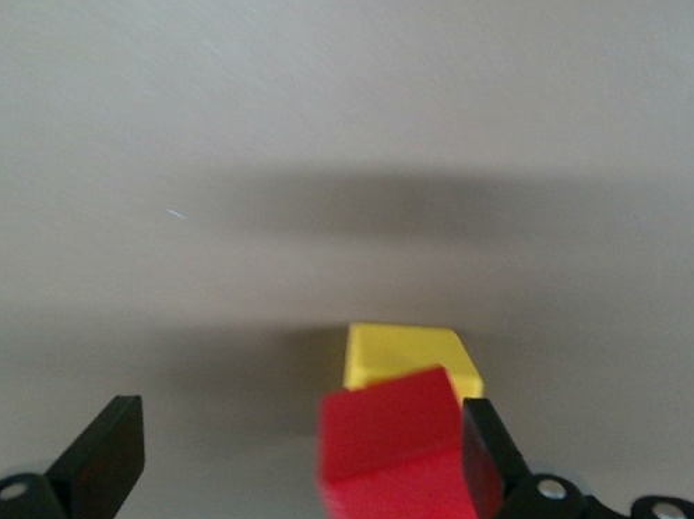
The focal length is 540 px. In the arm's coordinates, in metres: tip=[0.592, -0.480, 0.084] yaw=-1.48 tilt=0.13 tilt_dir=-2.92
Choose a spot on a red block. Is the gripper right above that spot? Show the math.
Red block: pixel (391, 479)
Where the gripper would land: (312, 294)
Error right in the image ≈ 0.027 m
Error up in the image ≈ -0.027 m
Image right, in the arm's axes = (cos(yaw), sin(yaw)) = (cos(-1.48), sin(-1.48)) = (0.091, -0.996)
Image up, in the arm's axes = (-sin(yaw), cos(yaw)) = (0.996, 0.091)
Move = error right * image right + error up * image up = 0.027 * (0.091, -0.996) + (-0.027) * (0.996, 0.091) = (-0.024, -0.029) m
New position = tip + move = (0.592, -0.480) + (-0.024, -0.029) = (0.568, -0.509) m
Length of the move = sqrt((-0.024)^2 + (-0.029)^2) = 0.038 m
Lined up (within 0.02 m)? 0.038 >= 0.02, so no
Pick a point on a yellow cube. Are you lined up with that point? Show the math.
Yellow cube: pixel (381, 352)
Where the gripper would land: (312, 294)
Error right in the image ≈ 0.030 m
Error up in the image ≈ -0.017 m
Image right, in the arm's axes = (cos(yaw), sin(yaw)) = (cos(-1.48), sin(-1.48)) = (0.091, -0.996)
Image up, in the arm's axes = (-sin(yaw), cos(yaw)) = (0.996, 0.091)
Move = error right * image right + error up * image up = 0.030 * (0.091, -0.996) + (-0.017) * (0.996, 0.091) = (-0.014, -0.031) m
New position = tip + move = (0.592, -0.480) + (-0.014, -0.031) = (0.578, -0.511) m
Length of the move = sqrt((-0.014)^2 + (-0.031)^2) = 0.034 m
Lined up (within 0.02 m)? 0.034 >= 0.02, so no
